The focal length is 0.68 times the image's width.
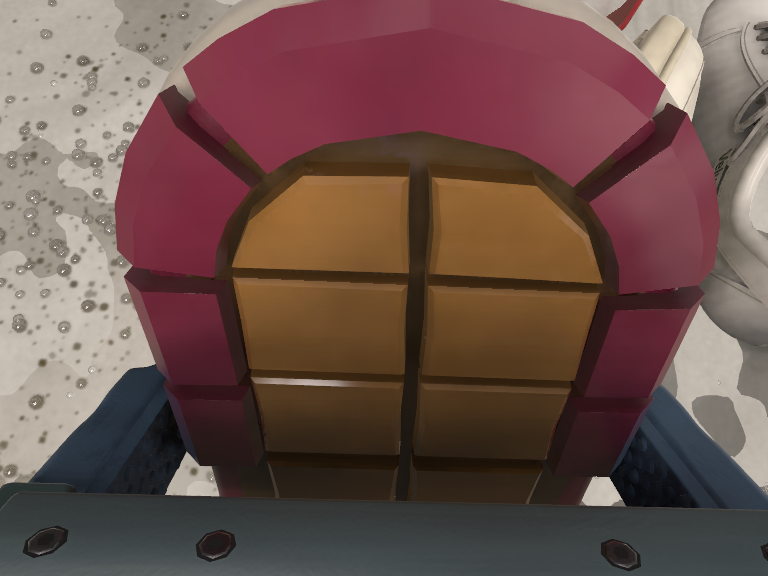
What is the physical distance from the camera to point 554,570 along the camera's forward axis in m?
0.064

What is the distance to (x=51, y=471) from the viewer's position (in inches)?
3.72

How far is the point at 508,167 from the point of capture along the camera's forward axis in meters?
0.075

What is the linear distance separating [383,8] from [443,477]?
0.092m

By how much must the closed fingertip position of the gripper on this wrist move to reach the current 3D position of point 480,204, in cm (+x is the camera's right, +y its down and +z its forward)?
(1.0, -3.2, -8.9)

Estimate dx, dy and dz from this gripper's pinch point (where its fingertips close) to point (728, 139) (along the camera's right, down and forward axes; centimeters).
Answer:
(19.6, -10.6, 14.4)

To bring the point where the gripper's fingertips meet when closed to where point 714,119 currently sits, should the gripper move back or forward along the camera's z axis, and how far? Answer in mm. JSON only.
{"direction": "forward", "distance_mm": 159}

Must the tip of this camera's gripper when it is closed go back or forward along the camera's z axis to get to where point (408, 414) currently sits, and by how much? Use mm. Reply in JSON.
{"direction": "back", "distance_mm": 53}

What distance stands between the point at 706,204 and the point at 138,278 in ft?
0.288

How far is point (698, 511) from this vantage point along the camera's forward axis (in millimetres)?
74

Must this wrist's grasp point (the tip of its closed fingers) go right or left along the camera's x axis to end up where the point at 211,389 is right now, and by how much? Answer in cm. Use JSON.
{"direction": "left", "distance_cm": 3.6}

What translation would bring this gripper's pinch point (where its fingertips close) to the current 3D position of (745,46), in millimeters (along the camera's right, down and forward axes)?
(218, -169, 162)

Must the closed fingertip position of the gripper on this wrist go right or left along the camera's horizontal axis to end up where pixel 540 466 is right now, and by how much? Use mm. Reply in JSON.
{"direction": "right", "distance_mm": 31}

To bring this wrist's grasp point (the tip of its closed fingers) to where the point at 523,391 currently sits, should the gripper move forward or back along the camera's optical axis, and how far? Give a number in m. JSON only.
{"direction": "back", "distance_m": 0.064}

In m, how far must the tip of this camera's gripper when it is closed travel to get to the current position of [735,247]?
0.220

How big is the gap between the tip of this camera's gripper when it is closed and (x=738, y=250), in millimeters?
218

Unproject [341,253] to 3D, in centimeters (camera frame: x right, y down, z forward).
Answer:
(-0.6, -0.5, 7.9)

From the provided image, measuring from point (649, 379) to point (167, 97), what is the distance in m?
0.091

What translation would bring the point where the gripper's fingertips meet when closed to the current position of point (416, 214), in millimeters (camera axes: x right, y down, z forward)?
(2, -32, -82)

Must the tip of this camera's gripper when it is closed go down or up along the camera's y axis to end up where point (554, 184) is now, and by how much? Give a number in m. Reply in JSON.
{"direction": "up", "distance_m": 0.036}
